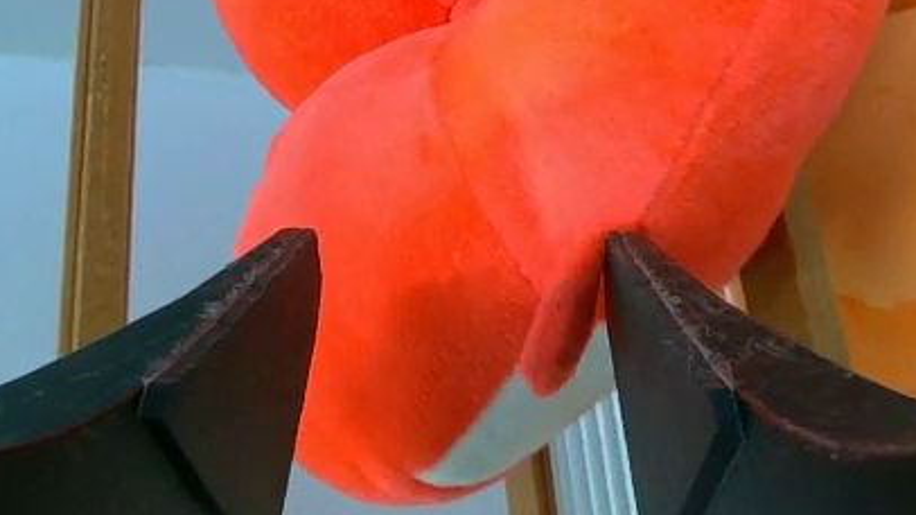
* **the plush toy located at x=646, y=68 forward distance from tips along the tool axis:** 2.5 cm
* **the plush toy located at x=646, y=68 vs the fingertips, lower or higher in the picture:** Higher
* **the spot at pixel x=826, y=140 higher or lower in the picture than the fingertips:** Higher
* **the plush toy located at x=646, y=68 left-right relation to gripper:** Right
